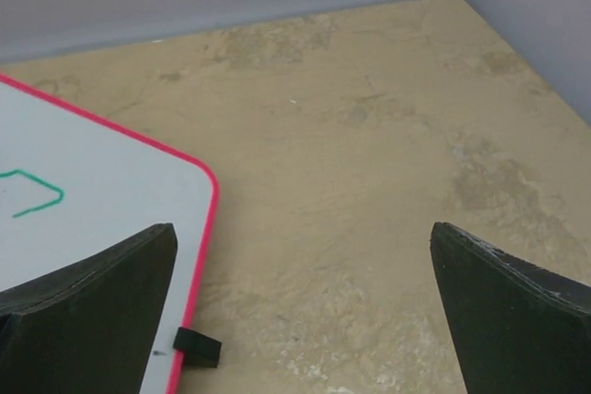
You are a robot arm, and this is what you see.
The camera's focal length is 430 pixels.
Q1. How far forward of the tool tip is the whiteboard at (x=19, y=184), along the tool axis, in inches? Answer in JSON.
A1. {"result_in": 3.3}

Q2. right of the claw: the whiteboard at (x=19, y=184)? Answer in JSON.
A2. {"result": false}

